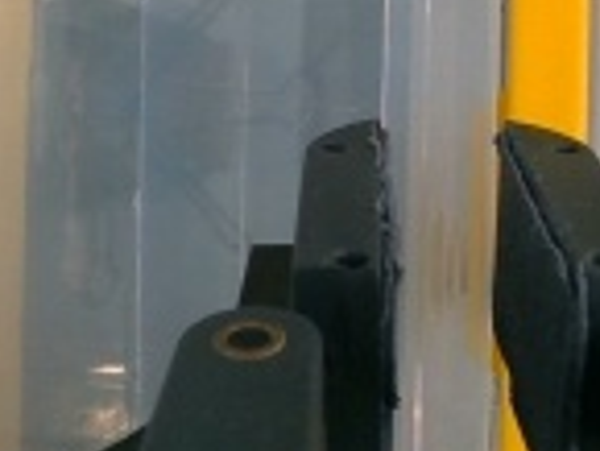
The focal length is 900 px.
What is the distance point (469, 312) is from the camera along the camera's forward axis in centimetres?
9.4

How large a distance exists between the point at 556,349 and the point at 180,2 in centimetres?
9.8

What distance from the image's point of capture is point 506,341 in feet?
0.294

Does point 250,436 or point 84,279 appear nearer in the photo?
point 250,436

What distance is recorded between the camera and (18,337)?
15.8cm

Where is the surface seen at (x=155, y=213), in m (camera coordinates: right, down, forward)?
(-0.024, -0.002, 0.155)

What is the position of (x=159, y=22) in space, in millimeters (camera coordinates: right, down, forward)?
(-23, -34, 152)

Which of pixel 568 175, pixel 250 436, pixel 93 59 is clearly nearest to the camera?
pixel 250 436

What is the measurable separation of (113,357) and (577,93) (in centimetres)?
8.9

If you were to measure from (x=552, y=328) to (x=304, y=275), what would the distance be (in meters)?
0.022

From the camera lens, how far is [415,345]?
0.094 m

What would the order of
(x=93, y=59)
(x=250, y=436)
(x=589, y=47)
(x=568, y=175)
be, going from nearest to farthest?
(x=250, y=436)
(x=568, y=175)
(x=589, y=47)
(x=93, y=59)

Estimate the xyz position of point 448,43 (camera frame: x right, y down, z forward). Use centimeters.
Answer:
(1.6, -1.9, 9.3)

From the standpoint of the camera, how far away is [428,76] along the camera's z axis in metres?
0.093

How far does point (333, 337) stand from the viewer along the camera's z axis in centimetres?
7.7

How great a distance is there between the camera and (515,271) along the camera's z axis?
0.283ft

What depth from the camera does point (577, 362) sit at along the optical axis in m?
0.073

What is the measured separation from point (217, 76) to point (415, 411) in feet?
0.253

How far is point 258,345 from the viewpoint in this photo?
0.237 ft

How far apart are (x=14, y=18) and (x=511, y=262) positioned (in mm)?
101

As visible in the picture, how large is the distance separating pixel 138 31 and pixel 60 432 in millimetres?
69

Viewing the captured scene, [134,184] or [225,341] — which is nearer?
[225,341]

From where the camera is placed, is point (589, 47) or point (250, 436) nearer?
point (250, 436)
